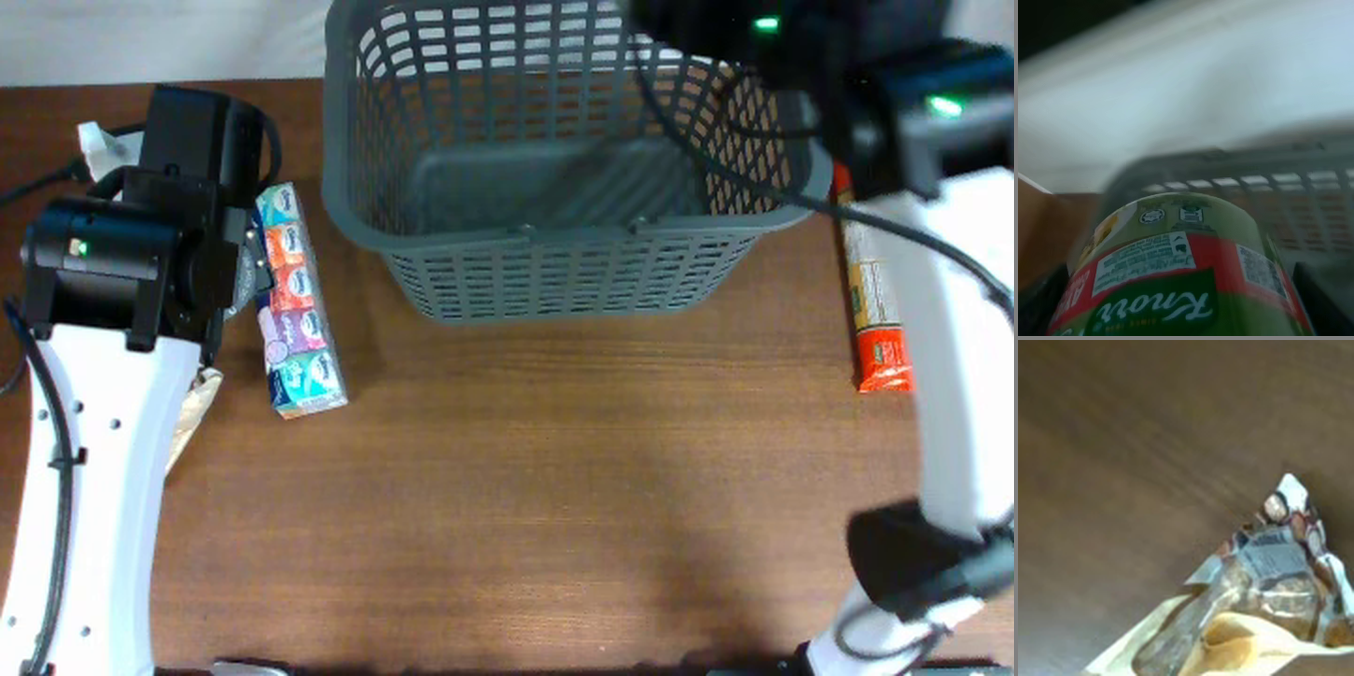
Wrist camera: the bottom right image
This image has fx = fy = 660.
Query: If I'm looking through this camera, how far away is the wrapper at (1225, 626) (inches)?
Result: Approx. 15.4 inches
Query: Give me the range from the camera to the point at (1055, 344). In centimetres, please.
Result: Approx. 54.4 centimetres
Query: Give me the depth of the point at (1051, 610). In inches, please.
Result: Approx. 19.5 inches
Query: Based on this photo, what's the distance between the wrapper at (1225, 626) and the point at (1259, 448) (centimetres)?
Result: Approx. 13.0 centimetres
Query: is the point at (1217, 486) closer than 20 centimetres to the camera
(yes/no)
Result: No
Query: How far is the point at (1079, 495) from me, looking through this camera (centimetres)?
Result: Approx. 50.5 centimetres
